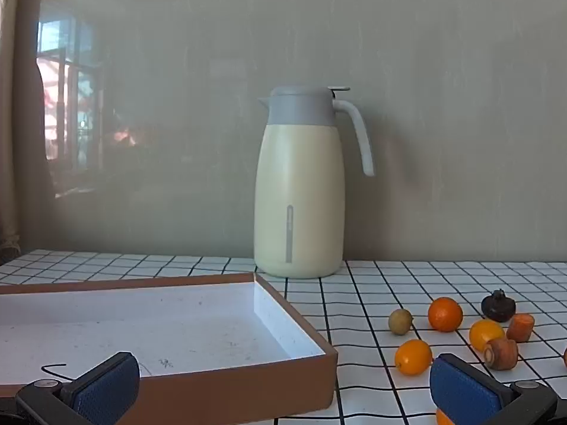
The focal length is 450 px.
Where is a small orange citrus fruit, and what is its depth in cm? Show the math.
Location: (413, 355)
Edge pixels: (398, 369), (428, 345)
Size in the image = √((428 - 398)² + (369 - 345)²) = 38 px
Actual size ≈ 3.3 cm
Depth = focal length × actual size / size in the image = 450 × 3.3 / 38 = 39.1 cm
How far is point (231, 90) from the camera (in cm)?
72.8
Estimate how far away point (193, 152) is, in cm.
75.3
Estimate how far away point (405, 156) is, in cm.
74.3
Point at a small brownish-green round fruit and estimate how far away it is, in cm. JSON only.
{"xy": [400, 320], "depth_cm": 45.0}
